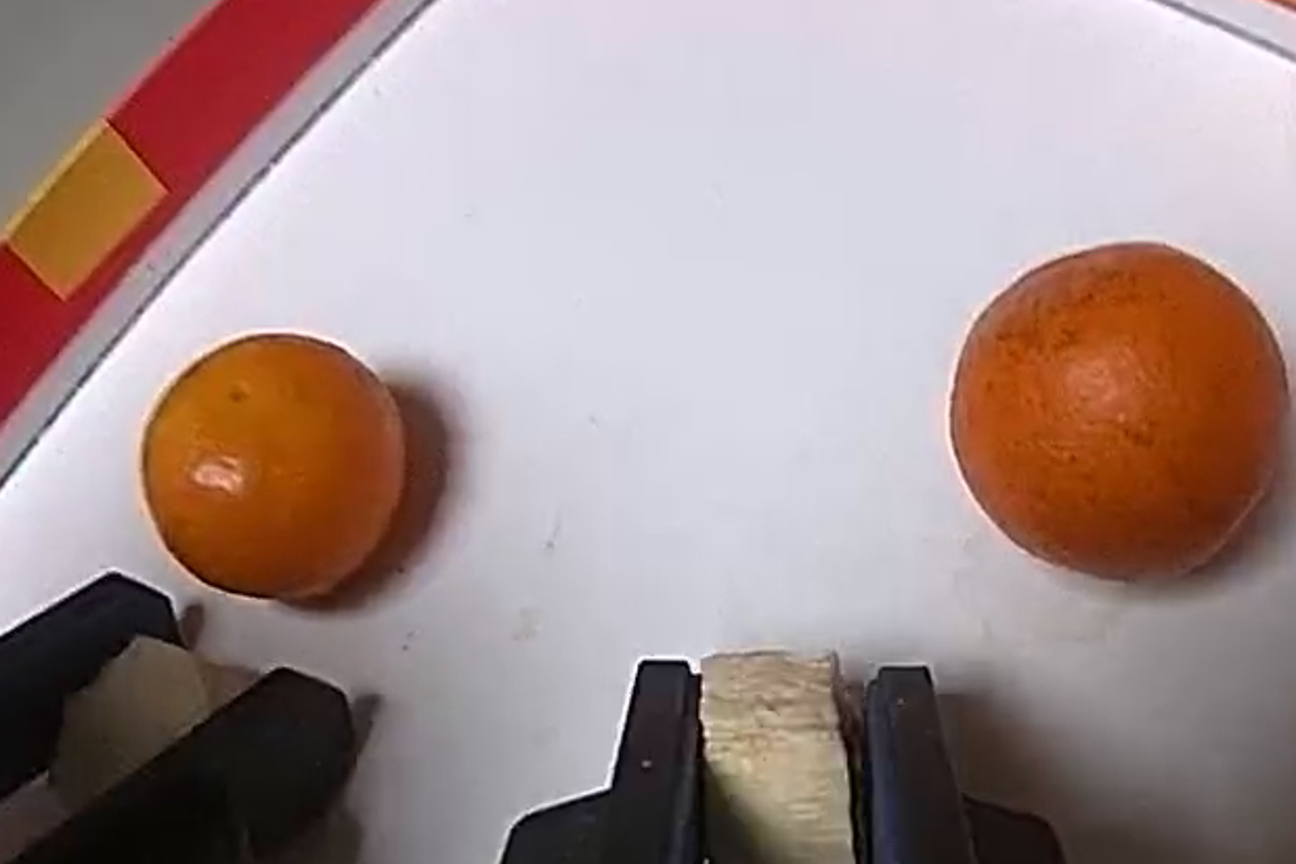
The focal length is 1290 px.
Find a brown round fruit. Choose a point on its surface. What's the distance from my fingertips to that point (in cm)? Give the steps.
Where the fingertips would meet: pixel (792, 722), depth ≈ 12.9 cm
Brown round fruit: pixel (1116, 401), depth ≈ 10.9 cm
Forward = object depth − fingertip depth = 10.9 − 12.9 = -2.0 cm
Right of the fingertips ≈ 2.8 cm
Down from the fingertips ≈ -3.3 cm
Straight-line distance = √(forward² + right² + down²) = √((-2.0)² + 2.8² + (-3.3)²) = 4.8 cm
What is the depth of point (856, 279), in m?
0.157
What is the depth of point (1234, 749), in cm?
11.9
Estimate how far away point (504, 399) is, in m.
0.160
